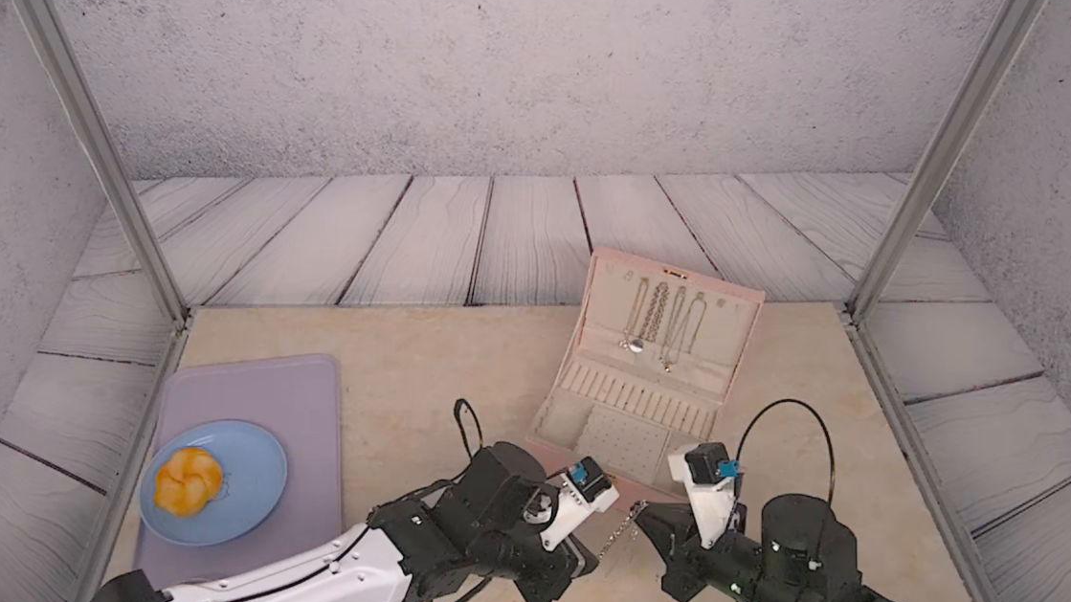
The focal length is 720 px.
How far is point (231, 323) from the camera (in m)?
1.238
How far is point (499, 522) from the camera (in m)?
0.639
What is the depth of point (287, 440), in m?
1.046
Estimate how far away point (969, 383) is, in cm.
100.6
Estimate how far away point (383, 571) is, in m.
0.551
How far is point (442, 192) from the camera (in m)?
1.098
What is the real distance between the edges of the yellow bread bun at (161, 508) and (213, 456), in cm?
9.2
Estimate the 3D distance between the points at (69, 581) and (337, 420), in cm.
40.7
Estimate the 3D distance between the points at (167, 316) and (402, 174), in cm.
50.1
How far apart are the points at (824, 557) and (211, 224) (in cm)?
97.9
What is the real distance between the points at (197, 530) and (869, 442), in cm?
96.3
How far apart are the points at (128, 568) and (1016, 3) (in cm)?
129.7
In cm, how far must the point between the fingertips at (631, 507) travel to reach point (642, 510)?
2.0
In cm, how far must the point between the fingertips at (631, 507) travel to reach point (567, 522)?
9.3
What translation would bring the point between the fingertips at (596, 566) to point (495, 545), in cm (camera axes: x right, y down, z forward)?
-11.1, -5.1, -11.1
